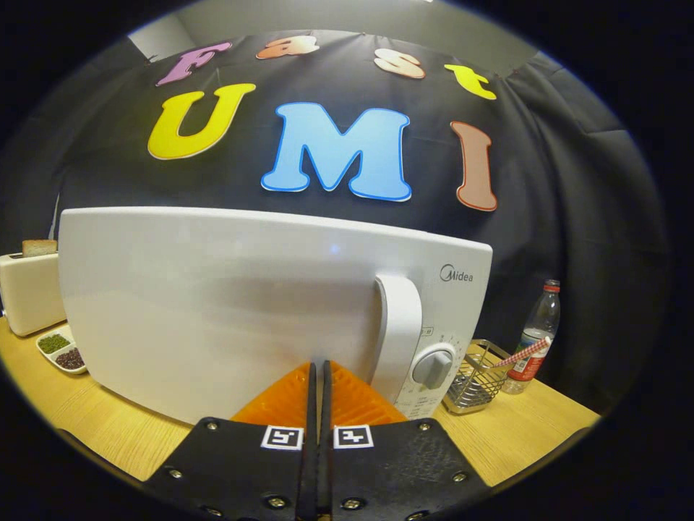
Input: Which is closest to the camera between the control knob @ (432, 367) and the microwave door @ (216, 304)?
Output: microwave door
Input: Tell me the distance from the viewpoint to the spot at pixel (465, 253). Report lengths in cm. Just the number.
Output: 15.1
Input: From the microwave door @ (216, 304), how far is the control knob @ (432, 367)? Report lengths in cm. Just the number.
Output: 15.8
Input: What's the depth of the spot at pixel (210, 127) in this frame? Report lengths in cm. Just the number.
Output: 43.7
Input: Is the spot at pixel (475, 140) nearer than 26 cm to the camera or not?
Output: No.
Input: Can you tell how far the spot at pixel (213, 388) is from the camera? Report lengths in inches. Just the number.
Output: 5.0
